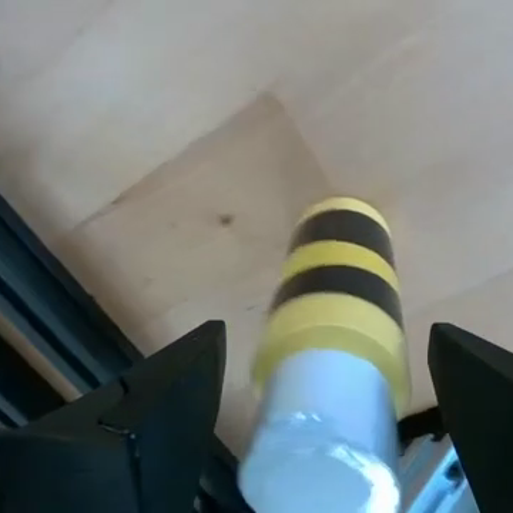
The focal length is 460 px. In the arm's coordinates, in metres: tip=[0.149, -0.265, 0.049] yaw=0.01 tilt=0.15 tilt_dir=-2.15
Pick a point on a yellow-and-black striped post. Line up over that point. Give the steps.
Yellow-and-black striped post: at (335, 291)
Going straight down, the gripper lands at: (326, 341)
Error right in the picture: about 0.001 m
Error up in the picture: about 0.017 m
Picture right, in the arm's axes = (cos(yaw), sin(yaw)) = (cos(0.01), sin(0.01)) = (1.000, 0.010)
Picture up, in the arm's axes = (-sin(yaw), cos(yaw)) = (-0.010, 1.000)
Move = error right * picture right + error up * picture up = 0.001 * (1.000, 0.010) + 0.017 * (-0.010, 1.000) = (0.001, 0.017) m
Goal = tip + move = (0.149, -0.265) + (0.001, 0.017) = (0.150, -0.248) m
Length of the move = sqrt(0.001^2 + 0.017^2) = 0.017 m
Lined up before the move (within 0.02 m)? 0.017 < 0.02, so yes
